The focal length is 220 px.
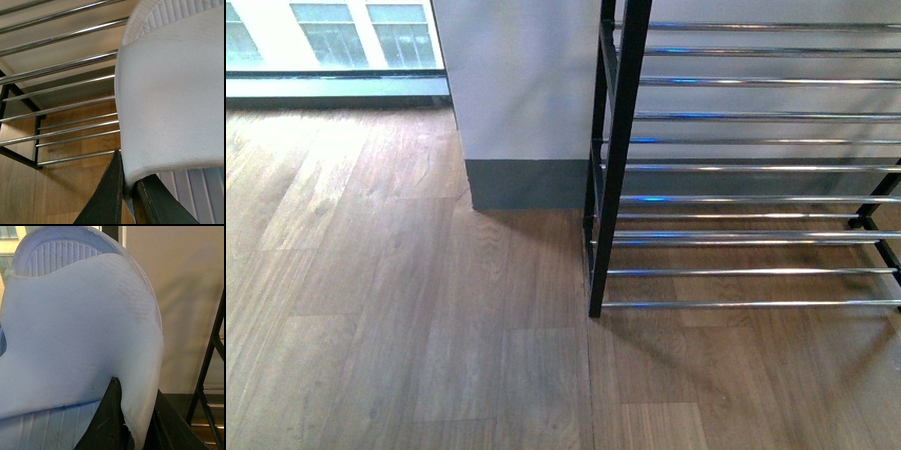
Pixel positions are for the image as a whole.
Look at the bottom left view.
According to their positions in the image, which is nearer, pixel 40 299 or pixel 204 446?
pixel 204 446

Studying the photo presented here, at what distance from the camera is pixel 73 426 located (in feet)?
0.344

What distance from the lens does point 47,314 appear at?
11.2cm

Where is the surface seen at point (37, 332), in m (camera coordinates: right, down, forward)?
(-0.039, -0.003, 0.113)

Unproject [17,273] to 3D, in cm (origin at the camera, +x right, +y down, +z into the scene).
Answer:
(-6.1, -4.2, 13.8)

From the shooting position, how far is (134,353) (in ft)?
0.262

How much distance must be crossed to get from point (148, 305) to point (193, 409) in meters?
0.584

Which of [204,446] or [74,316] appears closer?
[204,446]

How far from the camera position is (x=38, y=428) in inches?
4.33

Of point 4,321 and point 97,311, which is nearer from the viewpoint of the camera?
point 97,311

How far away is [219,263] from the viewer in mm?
415

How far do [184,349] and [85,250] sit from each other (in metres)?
0.450

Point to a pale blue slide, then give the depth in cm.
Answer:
[73, 331], 10.5 cm

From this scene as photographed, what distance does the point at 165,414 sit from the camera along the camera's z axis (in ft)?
0.225

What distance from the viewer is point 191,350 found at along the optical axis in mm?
528

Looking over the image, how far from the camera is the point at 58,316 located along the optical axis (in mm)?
109

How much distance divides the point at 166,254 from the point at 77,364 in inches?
14.74

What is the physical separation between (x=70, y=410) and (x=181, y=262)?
392 mm
